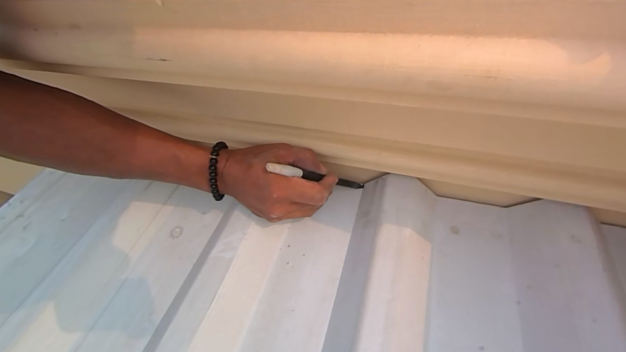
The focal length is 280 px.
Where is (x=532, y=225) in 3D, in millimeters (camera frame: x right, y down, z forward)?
(233, 52, 303)

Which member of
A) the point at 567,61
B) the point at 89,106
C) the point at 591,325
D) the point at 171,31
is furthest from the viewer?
the point at 89,106

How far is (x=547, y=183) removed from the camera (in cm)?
26.2

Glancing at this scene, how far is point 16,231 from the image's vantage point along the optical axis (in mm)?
369

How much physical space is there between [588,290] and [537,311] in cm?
4.2

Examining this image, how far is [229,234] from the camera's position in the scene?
1.039ft

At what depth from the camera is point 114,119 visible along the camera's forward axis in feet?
0.900

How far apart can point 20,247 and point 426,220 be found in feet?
1.656

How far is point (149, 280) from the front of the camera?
0.323 m

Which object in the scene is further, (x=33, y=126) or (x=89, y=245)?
(x=89, y=245)

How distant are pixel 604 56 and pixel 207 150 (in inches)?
11.68

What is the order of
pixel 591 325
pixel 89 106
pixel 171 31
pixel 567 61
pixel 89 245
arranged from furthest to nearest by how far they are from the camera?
pixel 89 245 > pixel 89 106 > pixel 591 325 > pixel 171 31 > pixel 567 61

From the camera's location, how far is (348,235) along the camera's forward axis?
334 mm

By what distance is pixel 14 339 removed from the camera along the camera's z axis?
267 millimetres

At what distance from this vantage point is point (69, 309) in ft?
0.953

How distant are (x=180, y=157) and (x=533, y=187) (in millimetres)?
347

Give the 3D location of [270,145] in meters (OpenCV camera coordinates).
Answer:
(-0.045, -0.032, 0.300)

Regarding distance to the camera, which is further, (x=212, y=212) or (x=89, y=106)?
(x=212, y=212)

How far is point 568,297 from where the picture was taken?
24.3 cm

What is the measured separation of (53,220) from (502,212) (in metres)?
0.579

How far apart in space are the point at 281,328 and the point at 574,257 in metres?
0.280

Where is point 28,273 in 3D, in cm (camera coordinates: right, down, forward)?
(-34.5, 11.8, 34.5)
